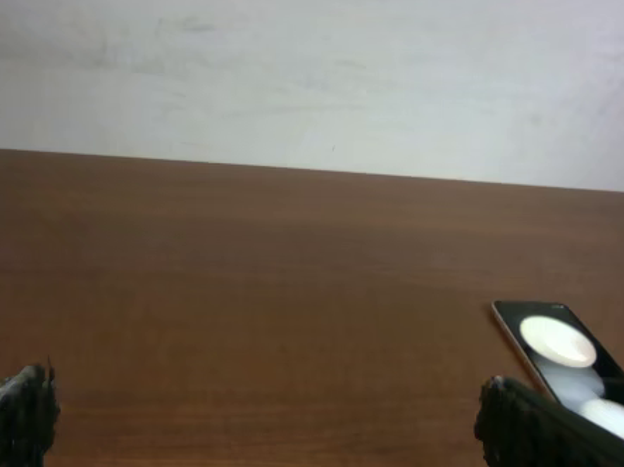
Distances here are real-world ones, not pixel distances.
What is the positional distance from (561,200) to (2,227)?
68.3cm

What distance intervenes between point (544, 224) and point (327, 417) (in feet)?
1.374

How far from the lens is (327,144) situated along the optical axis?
2.013 feet

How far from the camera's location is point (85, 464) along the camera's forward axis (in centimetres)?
24.2

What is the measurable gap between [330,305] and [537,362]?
16.3 cm

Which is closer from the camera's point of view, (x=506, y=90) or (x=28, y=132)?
(x=28, y=132)

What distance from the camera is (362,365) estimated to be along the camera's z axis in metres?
0.339

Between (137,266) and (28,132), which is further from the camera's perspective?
(28,132)

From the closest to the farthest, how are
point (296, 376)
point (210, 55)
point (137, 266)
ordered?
point (296, 376) → point (137, 266) → point (210, 55)

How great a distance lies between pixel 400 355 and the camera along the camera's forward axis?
0.353 m

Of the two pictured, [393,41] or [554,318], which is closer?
[554,318]

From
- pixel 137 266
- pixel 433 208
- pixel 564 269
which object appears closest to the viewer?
pixel 137 266

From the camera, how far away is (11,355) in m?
0.297

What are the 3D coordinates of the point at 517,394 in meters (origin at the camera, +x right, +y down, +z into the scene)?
(0.040, 0.031, 0.091)

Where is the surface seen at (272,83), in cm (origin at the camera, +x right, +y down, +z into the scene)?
(-5.0, -18.5, 56.5)

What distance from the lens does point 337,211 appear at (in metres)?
0.539

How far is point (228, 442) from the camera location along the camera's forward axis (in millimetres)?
269

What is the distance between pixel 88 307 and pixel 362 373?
0.217m

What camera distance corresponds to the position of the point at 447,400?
32.2cm

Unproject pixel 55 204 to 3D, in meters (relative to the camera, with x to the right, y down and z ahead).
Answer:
(-0.276, -0.031, 0.471)

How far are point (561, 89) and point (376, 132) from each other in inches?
9.50

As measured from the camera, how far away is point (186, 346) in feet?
1.076

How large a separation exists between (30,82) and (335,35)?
0.373 m
